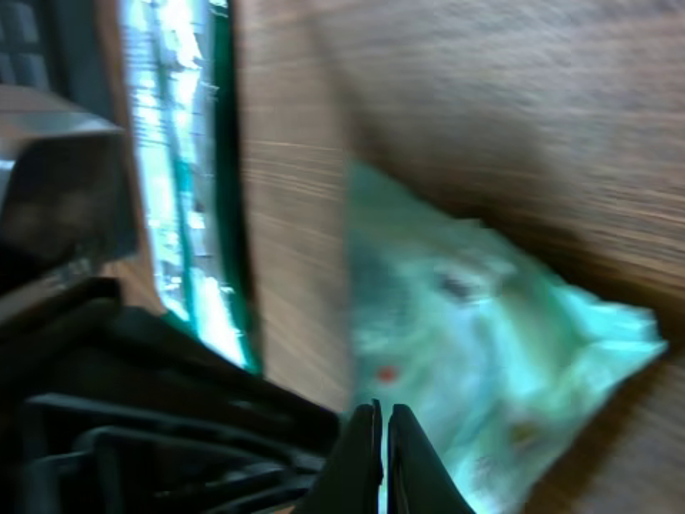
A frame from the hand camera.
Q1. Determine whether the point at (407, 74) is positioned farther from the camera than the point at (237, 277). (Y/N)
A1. N

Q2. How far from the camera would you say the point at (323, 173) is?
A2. Approximately 17.8 cm

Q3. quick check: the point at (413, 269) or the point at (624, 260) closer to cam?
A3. The point at (624, 260)

